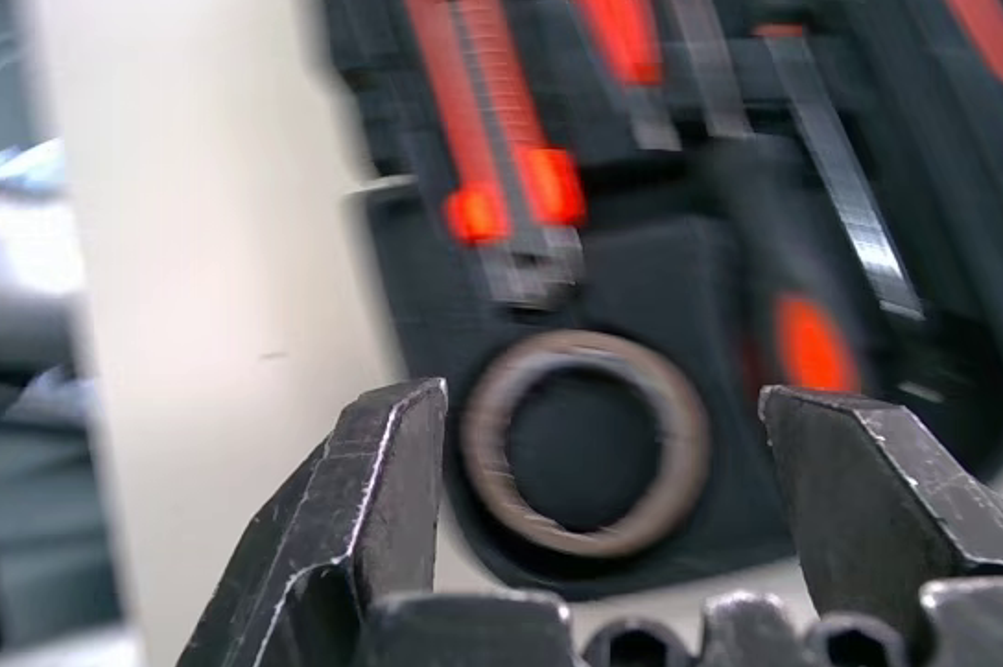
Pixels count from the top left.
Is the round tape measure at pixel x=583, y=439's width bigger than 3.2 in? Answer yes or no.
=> No
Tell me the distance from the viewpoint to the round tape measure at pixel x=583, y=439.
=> 16.4 cm
